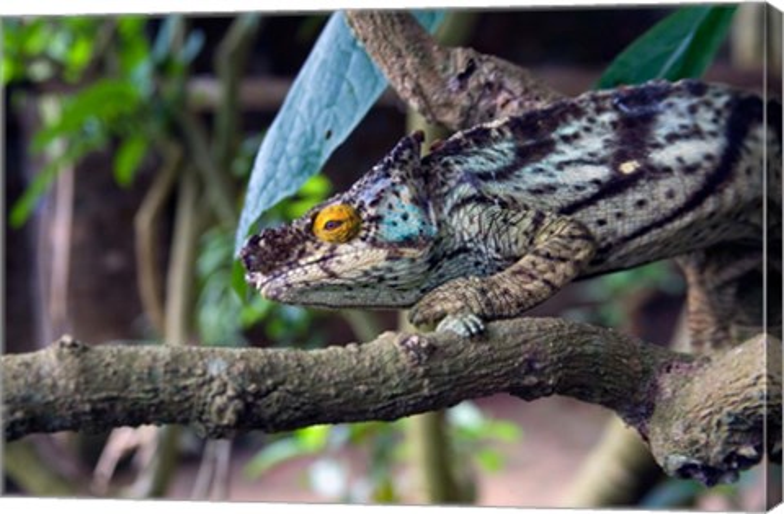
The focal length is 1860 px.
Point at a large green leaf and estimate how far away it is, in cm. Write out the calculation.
Pixel: (316, 116)
Edge pixels: (236, 250), (417, 12)
Apparent span = √((417 - 236)² + (250 - 12)²) = 299 px
Physical span ≈ 11.5 cm
Distance from the camera = focal length × physical span / apparent span = 1860 × 11.5 / 299 = 71.5 cm
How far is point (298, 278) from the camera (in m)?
0.617
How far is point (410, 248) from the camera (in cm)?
62.5
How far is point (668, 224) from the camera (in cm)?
66.4
